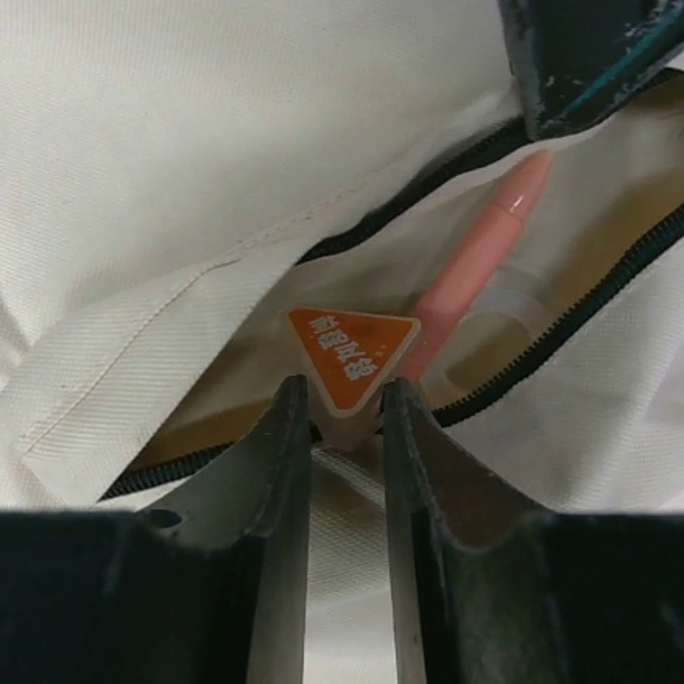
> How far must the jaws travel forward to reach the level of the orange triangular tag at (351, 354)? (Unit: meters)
roughly 0.009 m
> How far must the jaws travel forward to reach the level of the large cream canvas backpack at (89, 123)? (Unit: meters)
roughly 0.054 m
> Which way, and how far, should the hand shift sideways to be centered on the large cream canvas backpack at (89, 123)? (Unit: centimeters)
left 6.2 cm
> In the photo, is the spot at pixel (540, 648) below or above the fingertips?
below
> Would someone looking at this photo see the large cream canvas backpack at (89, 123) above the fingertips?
yes
